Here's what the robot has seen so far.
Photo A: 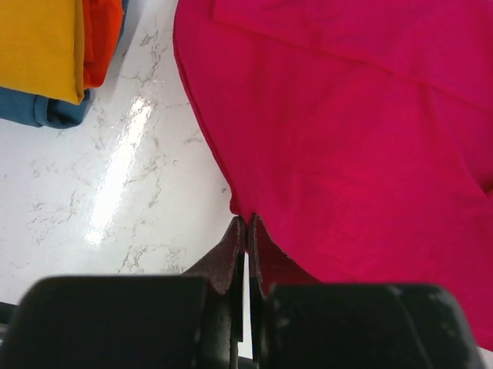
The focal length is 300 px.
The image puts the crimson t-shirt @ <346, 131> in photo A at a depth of 0.308 m.
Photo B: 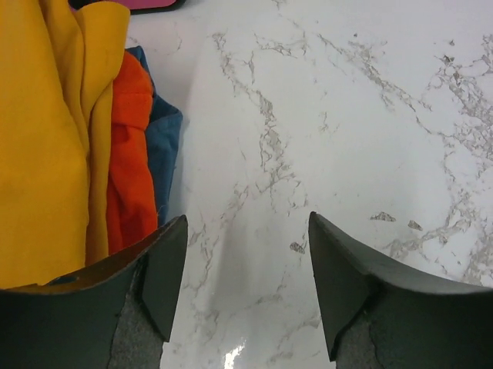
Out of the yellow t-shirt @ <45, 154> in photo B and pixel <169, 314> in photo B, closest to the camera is pixel <169, 314> in photo B.
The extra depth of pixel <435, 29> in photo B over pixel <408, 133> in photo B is 0.035 m.
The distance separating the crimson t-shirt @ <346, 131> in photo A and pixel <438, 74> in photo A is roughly 0.114 m.
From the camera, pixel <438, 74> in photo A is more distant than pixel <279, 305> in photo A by 0.274 m.
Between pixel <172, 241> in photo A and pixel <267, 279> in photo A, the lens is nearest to pixel <267, 279> in photo A.
